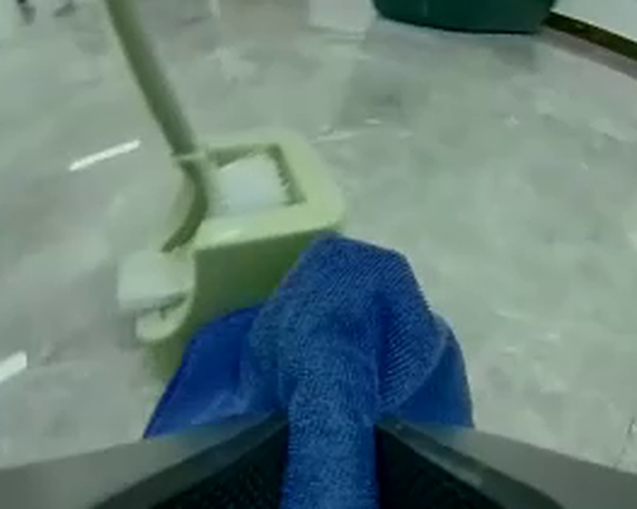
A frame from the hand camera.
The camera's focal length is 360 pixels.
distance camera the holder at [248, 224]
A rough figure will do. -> 15 centimeters
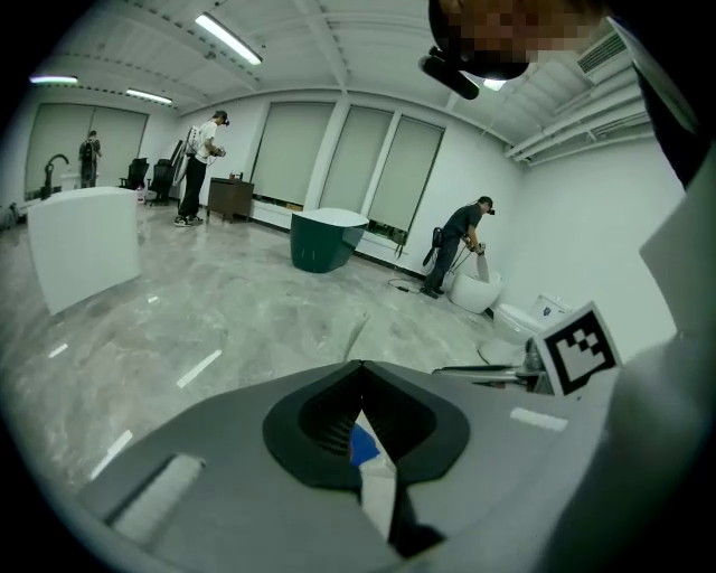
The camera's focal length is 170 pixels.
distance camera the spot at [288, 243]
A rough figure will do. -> 235 centimeters
